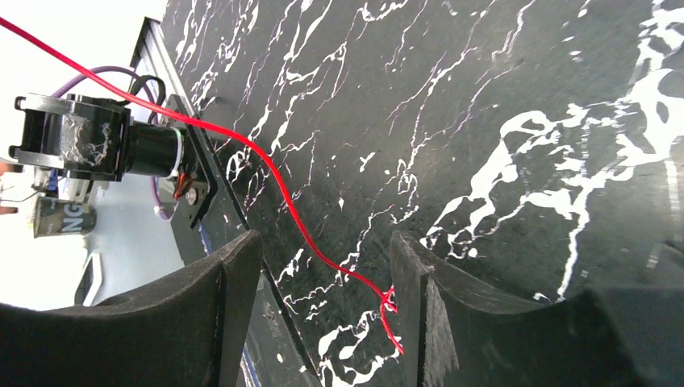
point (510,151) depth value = 17.0 cm
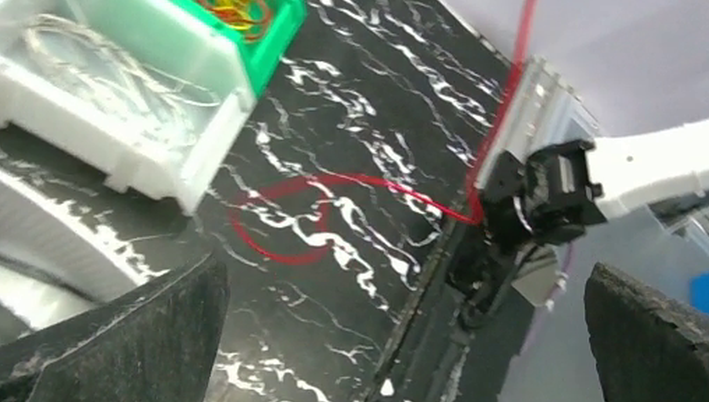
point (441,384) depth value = 55.6 cm
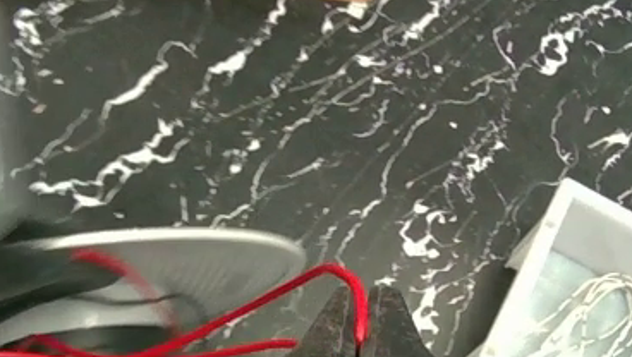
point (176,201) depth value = 51.3 cm
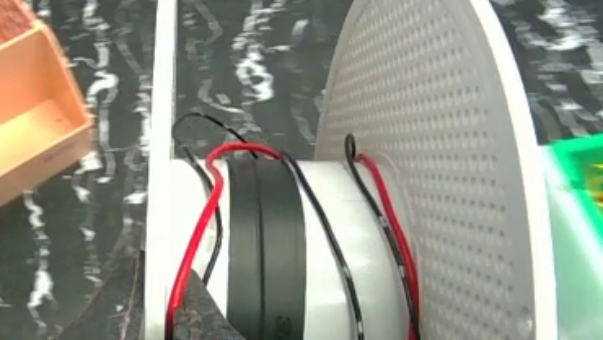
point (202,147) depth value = 56.3 cm
